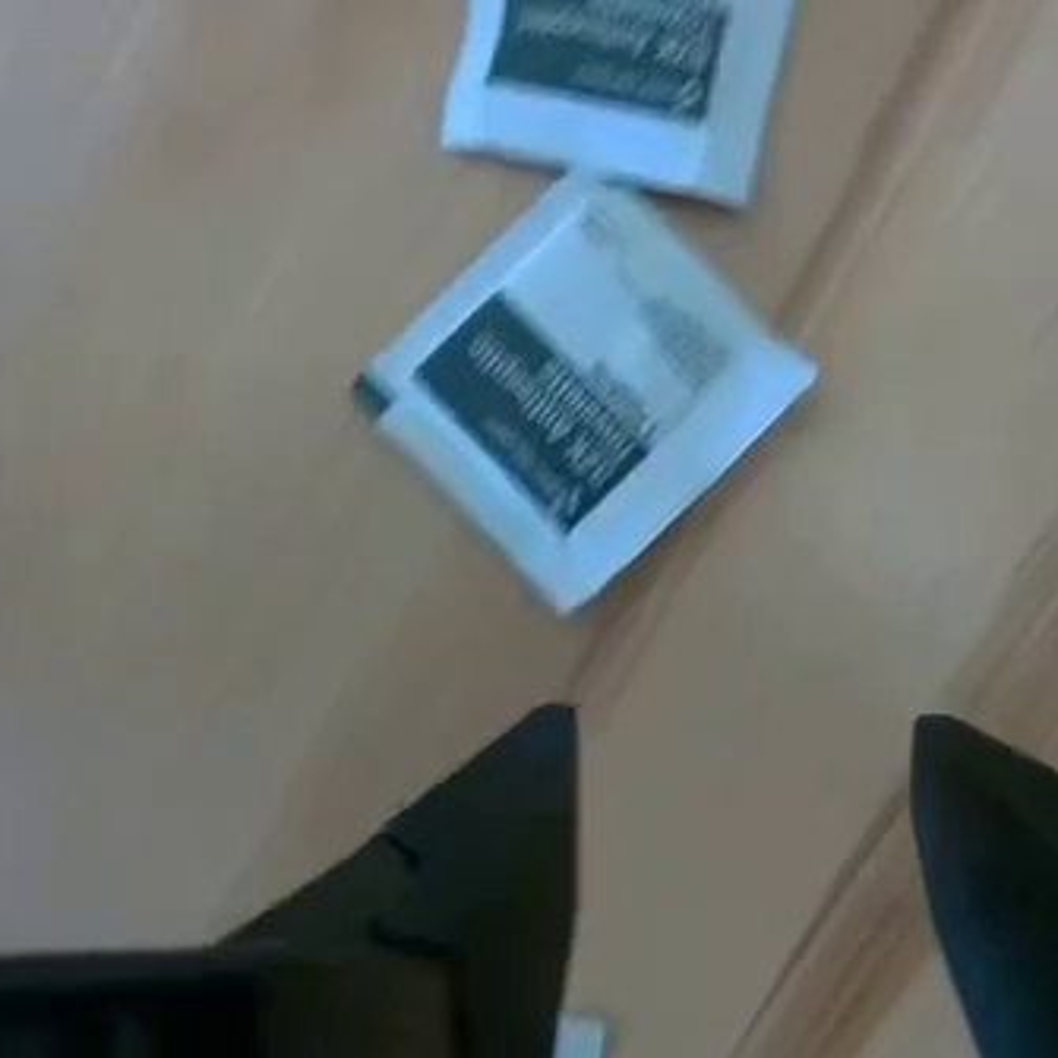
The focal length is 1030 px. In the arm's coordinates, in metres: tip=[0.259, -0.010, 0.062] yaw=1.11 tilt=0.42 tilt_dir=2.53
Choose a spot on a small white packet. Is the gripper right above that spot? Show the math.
Small white packet: pixel (617, 90)
Where the gripper would land: (703, 716)
Gap right in the image ≈ -0.015 m
Gap up in the image ≈ 0.103 m
Image right, in the arm's axes = (cos(yaw), sin(yaw)) = (cos(1.11), sin(1.11)) = (0.445, 0.896)
Image up, in the arm's axes = (-sin(yaw), cos(yaw)) = (-0.896, 0.445)
Move = gap right · image right + gap up · image up = -0.015 · (0.445, 0.896) + 0.103 · (-0.896, 0.445) = (-0.099, 0.032) m
New position = tip + move = (0.259, -0.010) + (-0.099, 0.032) = (0.160, 0.022) m
Length of the move = √((-0.099)² + 0.032²) = 0.104 m
Lined up (within 0.02 m)? 0.104 ≥ 0.02, so no
